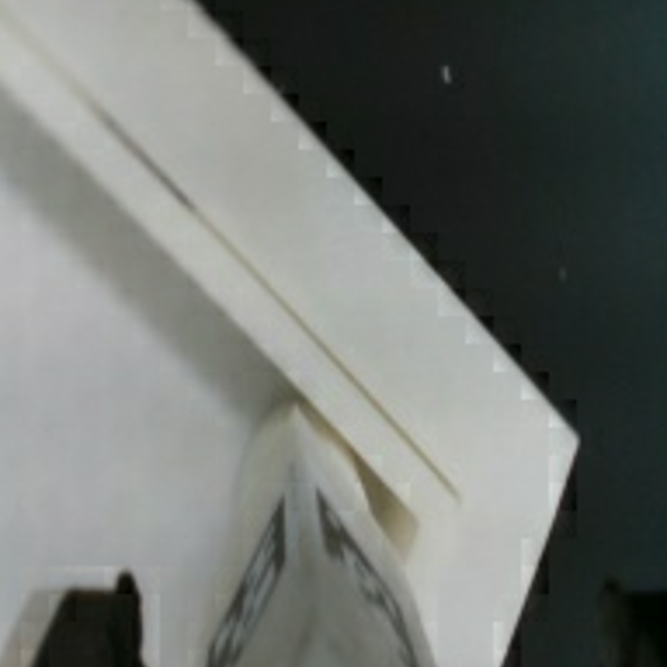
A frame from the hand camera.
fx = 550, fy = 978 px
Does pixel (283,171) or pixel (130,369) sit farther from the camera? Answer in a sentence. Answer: Pixel (130,369) is more distant.
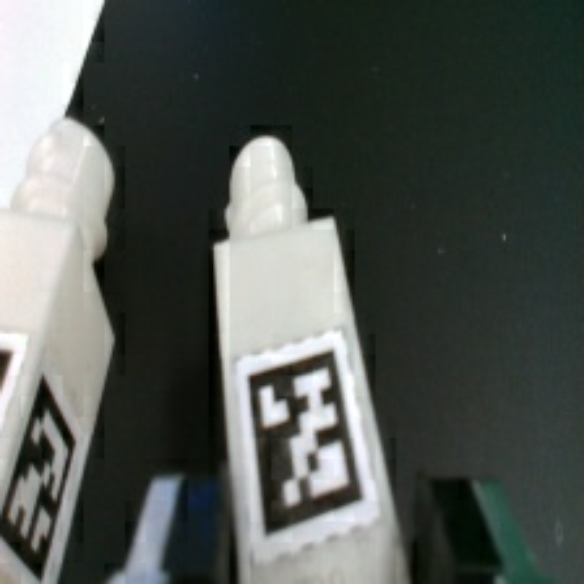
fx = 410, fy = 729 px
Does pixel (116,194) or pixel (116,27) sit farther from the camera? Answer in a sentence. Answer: Pixel (116,27) is more distant.
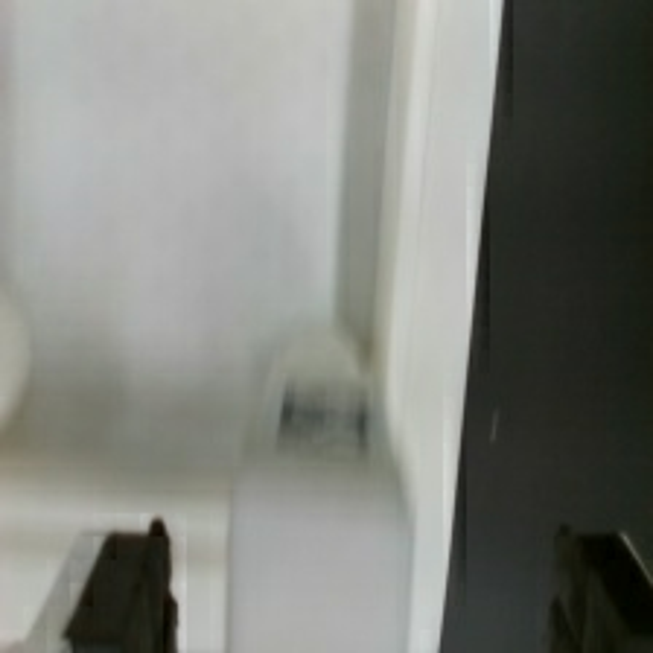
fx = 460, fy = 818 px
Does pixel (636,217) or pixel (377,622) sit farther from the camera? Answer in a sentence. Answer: Pixel (636,217) is more distant.
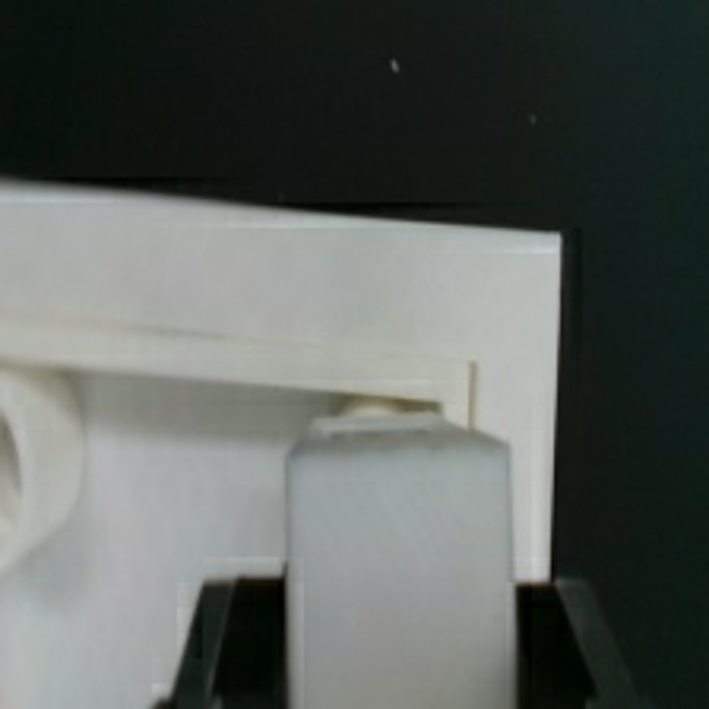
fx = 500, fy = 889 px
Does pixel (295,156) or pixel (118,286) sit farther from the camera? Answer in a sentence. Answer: Pixel (295,156) is more distant.
